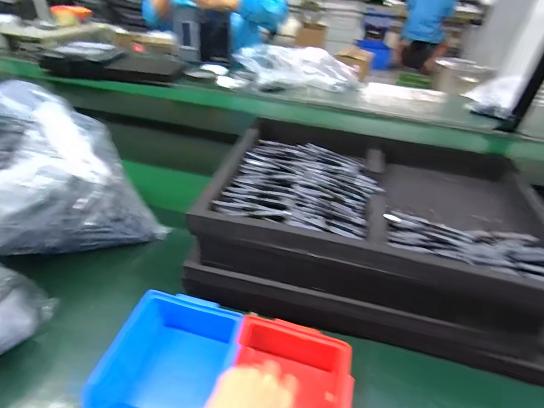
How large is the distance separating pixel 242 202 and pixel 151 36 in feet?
8.130

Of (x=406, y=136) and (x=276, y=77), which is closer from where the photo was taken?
(x=406, y=136)

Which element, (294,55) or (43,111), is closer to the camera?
(43,111)

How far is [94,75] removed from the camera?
1.220 m

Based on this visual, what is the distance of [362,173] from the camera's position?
473 millimetres

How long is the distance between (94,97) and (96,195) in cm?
80.9

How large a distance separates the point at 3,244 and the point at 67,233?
7.0 centimetres

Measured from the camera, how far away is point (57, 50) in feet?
3.685

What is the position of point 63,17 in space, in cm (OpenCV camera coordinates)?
(-99.0, -88.7, 151.2)

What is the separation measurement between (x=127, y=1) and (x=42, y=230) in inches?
99.38

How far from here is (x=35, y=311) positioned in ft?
1.320

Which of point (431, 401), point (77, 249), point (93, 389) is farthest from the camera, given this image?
point (77, 249)

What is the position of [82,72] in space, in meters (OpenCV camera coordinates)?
(-0.712, -0.496, 1.200)

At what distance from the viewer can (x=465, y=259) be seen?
357 millimetres

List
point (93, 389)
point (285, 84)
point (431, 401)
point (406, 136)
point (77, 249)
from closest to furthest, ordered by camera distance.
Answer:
point (93, 389)
point (431, 401)
point (77, 249)
point (406, 136)
point (285, 84)

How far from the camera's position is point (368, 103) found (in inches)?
45.05

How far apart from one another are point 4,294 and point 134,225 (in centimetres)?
19.3

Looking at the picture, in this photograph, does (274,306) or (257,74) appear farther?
(257,74)

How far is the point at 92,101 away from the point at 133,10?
5.689 feet

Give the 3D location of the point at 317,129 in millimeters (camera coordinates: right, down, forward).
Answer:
(81, -133, 573)

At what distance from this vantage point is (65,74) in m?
1.198

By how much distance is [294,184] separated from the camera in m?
0.444

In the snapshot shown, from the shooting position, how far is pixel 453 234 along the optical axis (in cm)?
38.7
